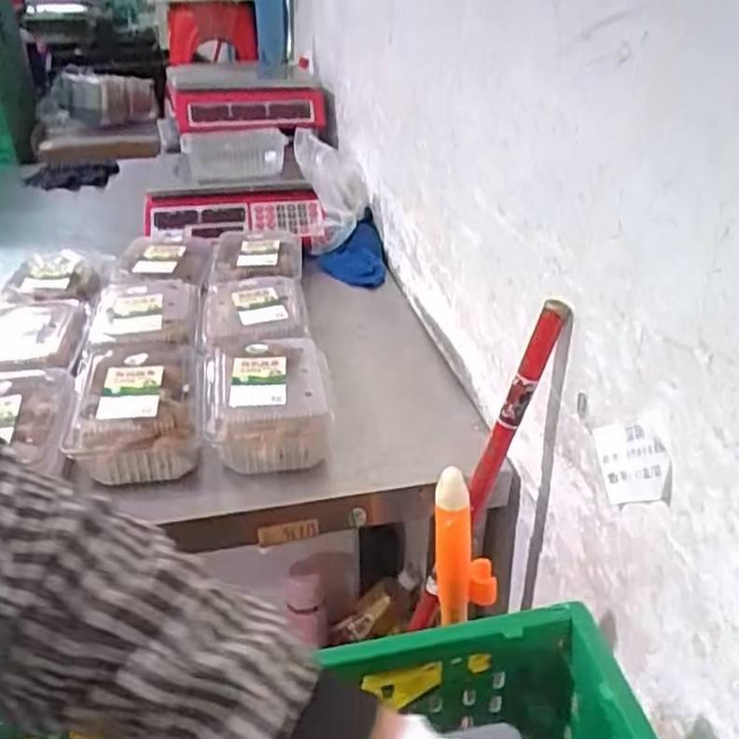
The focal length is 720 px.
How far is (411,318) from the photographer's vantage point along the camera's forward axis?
40.34 inches

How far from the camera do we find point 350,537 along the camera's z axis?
1.099m

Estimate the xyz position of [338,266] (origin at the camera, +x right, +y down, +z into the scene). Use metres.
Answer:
(-0.050, -0.166, 1.155)

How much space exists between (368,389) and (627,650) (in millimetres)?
464

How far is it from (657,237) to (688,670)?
298 millimetres

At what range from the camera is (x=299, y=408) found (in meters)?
0.705

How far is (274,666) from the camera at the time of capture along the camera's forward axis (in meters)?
0.306

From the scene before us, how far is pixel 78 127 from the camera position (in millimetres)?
2483

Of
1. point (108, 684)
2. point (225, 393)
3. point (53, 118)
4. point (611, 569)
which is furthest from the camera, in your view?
point (53, 118)

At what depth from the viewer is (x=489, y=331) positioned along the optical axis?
0.776m

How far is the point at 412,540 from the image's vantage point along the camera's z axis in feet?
3.887

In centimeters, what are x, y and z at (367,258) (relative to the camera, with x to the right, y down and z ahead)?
(-0.4, -17.5, 113.5)

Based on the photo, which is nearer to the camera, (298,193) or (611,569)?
(611,569)

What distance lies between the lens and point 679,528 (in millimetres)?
485

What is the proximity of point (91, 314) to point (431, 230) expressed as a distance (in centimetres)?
45.3

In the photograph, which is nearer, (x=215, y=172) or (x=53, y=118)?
(x=215, y=172)

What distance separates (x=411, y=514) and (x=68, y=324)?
1.553 feet

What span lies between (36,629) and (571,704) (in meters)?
0.322

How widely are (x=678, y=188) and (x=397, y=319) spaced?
616 mm

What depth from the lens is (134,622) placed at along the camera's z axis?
29.9 cm

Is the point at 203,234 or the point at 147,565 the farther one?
the point at 203,234

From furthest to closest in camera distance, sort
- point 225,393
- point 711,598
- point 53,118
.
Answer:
point 53,118, point 225,393, point 711,598

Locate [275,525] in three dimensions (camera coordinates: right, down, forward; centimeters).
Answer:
(-9.3, 15.5, 70.9)
